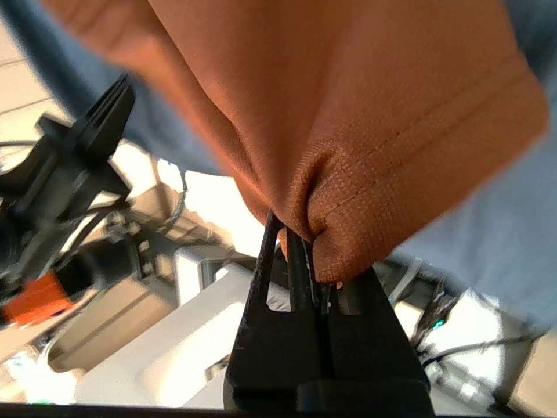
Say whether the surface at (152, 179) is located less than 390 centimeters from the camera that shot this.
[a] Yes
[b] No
[a] Yes
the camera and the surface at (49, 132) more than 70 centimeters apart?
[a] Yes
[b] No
[b] No
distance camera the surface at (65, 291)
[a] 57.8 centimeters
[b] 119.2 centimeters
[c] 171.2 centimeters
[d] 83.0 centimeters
[a] 57.8 centimeters
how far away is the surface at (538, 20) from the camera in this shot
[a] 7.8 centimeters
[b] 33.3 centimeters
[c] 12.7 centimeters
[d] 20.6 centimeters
[c] 12.7 centimeters
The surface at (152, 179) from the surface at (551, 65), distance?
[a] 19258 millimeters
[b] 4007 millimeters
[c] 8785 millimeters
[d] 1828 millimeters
[d] 1828 millimeters
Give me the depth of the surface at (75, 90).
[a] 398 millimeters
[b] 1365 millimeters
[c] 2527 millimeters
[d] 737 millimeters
[a] 398 millimeters
